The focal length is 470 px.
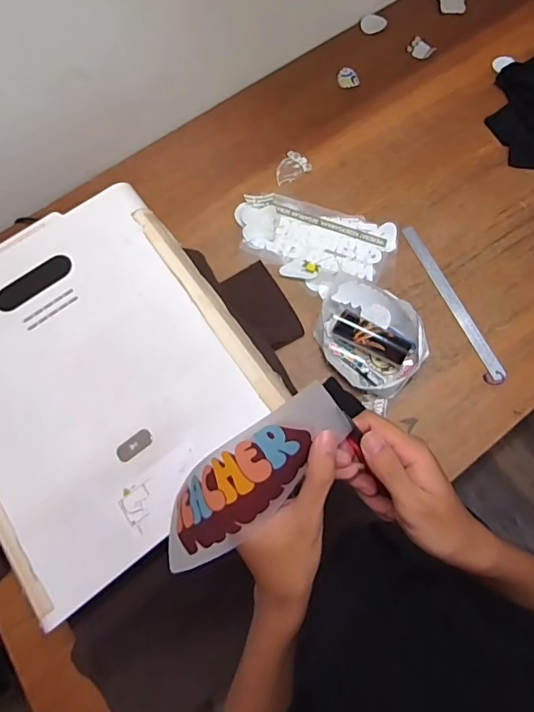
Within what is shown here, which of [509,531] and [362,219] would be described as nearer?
[362,219]

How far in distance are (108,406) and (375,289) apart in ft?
1.53

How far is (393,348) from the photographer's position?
795 mm

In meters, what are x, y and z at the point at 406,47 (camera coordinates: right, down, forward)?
(0.329, -0.732, 0.996)

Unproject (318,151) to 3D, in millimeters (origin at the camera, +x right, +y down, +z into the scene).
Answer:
(110, -442, 955)

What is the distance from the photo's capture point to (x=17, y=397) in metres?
0.70

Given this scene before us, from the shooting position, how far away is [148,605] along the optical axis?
27.20 inches

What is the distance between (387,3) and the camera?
1.03 m

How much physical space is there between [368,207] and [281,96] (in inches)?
13.46

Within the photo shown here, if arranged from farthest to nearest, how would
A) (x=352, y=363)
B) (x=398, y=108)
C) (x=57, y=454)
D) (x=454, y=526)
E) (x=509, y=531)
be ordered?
(x=509, y=531)
(x=398, y=108)
(x=352, y=363)
(x=57, y=454)
(x=454, y=526)

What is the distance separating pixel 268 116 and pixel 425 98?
0.36m

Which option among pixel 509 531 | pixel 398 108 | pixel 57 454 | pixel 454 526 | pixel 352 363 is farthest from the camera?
pixel 509 531

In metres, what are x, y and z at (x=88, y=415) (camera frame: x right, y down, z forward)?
(-0.241, 0.076, 0.684)

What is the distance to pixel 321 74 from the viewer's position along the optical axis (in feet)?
3.29

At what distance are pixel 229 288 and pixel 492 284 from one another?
49.8cm

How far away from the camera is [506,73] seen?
36.32 inches

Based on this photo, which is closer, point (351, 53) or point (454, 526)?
point (454, 526)

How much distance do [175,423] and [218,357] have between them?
0.11 metres

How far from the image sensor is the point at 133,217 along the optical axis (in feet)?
2.46

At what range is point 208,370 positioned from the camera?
0.69 metres

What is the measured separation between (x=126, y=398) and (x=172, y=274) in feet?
0.63

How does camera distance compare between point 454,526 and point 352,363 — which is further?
point 352,363

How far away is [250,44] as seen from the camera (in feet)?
3.12
